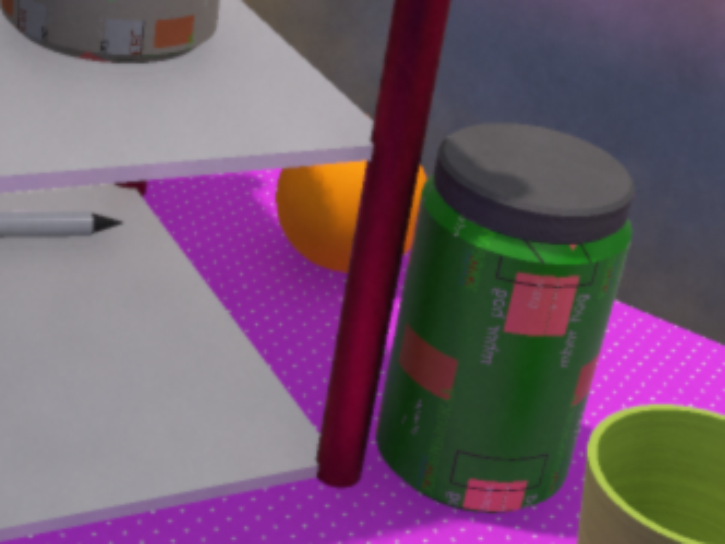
Going straight from the marker @ (22, 223) to the point at (84, 154) covers 23.5 cm.
In camera coordinates, the marker @ (22, 223) has a depth of 70.9 cm.
Of the point at (365, 44) and the point at (84, 154), nearest the camera position is the point at (84, 154).
The point at (590, 226) lies at a distance from the jar @ (503, 315) of about 4.6 cm.
The range from the camera to the jar @ (503, 315) is 54.4 cm.
